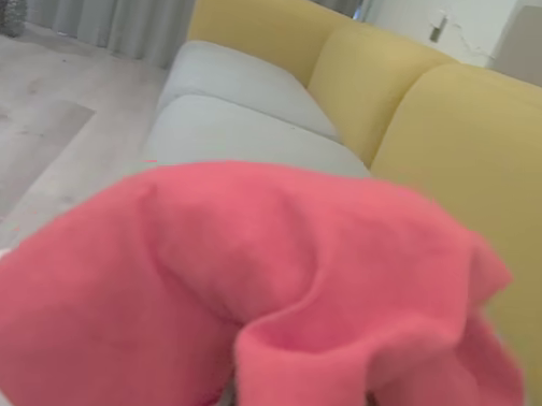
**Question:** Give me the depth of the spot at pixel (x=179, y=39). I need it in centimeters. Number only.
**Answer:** 353.2

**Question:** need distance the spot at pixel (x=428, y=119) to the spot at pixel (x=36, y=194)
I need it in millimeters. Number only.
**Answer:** 1010

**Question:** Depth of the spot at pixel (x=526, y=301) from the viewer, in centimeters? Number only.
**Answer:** 75.2

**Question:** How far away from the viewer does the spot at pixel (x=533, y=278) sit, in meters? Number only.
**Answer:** 0.754

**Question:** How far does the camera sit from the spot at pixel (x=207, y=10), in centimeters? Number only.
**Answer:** 272.3

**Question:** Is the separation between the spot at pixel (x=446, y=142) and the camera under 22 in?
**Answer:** Nope.

